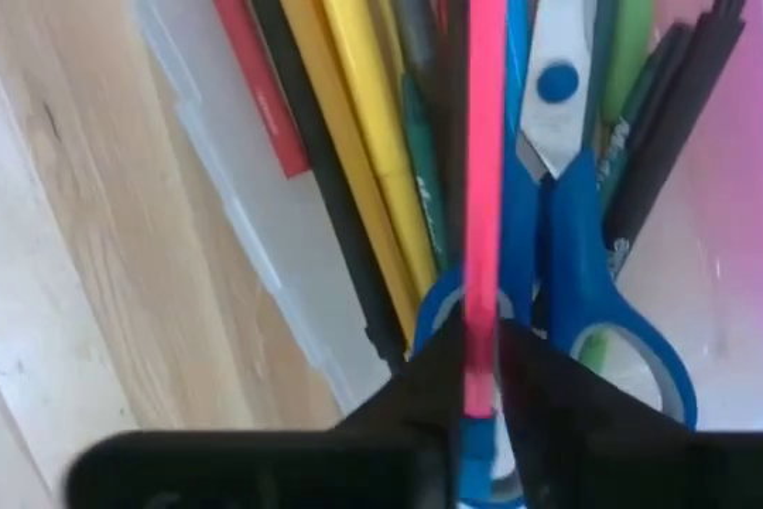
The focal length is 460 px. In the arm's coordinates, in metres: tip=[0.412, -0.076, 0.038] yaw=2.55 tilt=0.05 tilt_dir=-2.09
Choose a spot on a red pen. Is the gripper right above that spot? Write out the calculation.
Red pen: at (262, 85)
Where the gripper would land: (469, 272)
Error right in the image ~ -0.059 m
Error up in the image ~ 0.058 m
Image right, in the arm's axes = (cos(yaw), sin(yaw)) = (cos(2.55), sin(2.55)) = (-0.830, 0.558)
Image up, in the arm's axes = (-sin(yaw), cos(yaw)) = (-0.558, -0.830)
Move = error right * image right + error up * image up = -0.059 * (-0.830, 0.558) + 0.058 * (-0.558, -0.830) = (0.017, -0.081) m
Target = tip + move = (0.412, -0.076) + (0.017, -0.081) = (0.429, -0.157) m
Length of the move = sqrt(0.017**2 + (-0.081)**2) = 0.083 m
Lined up (within 0.02 m)? 0.083 >= 0.02, so no
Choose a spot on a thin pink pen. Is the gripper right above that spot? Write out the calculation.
Thin pink pen: at (482, 184)
Where the gripper would land: (469, 272)
Error right in the image ~ -0.001 m
Error up in the image ~ 0.035 m
Image right, in the arm's axes = (cos(yaw), sin(yaw)) = (cos(2.55), sin(2.55)) = (-0.830, 0.558)
Image up, in the arm's axes = (-sin(yaw), cos(yaw)) = (-0.558, -0.830)
Move = error right * image right + error up * image up = -0.001 * (-0.830, 0.558) + 0.035 * (-0.558, -0.830) = (-0.019, -0.030) m
Target = tip + move = (0.412, -0.076) + (-0.019, -0.030) = (0.393, -0.106) m
Length of the move = sqrt((-0.019)**2 + (-0.030)**2) = 0.036 m
Lined up (within 0.02 m)? 0.036 >= 0.02, so no
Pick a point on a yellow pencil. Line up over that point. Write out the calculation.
Yellow pencil: at (369, 142)
Where the gripper would land: (469, 272)
Error right in the image ~ -0.030 m
Error up in the image ~ 0.043 m
Image right, in the arm's axes = (cos(yaw), sin(yaw)) = (cos(2.55), sin(2.55)) = (-0.830, 0.558)
Image up, in the arm's axes = (-sin(yaw), cos(yaw)) = (-0.558, -0.830)
Move = error right * image right + error up * image up = -0.030 * (-0.830, 0.558) + 0.043 * (-0.558, -0.830) = (0.001, -0.052) m
Target = tip + move = (0.412, -0.076) + (0.001, -0.052) = (0.413, -0.128) m
Length of the move = sqrt(0.001**2 + (-0.052)**2) = 0.052 m
Already lined up (within 0.02 m)? 0.052 >= 0.02, so no
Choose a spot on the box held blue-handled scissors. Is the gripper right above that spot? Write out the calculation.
Box held blue-handled scissors: at (578, 269)
Where the gripper would land: (469, 272)
Error right in the image ~ 0.025 m
Error up in the image ~ 0.012 m
Image right, in the arm's axes = (cos(yaw), sin(yaw)) = (cos(2.55), sin(2.55)) = (-0.830, 0.558)
Image up, in the arm's axes = (-sin(yaw), cos(yaw)) = (-0.558, -0.830)
Move = error right * image right + error up * image up = 0.025 * (-0.830, 0.558) + 0.012 * (-0.558, -0.830) = (-0.027, 0.004) m
Target = tip + move = (0.412, -0.076) + (-0.027, 0.004) = (0.385, -0.072) m
Length of the move = sqrt((-0.027)**2 + 0.004**2) = 0.027 m
Lined up (within 0.02 m)? 0.027 >= 0.02, so no
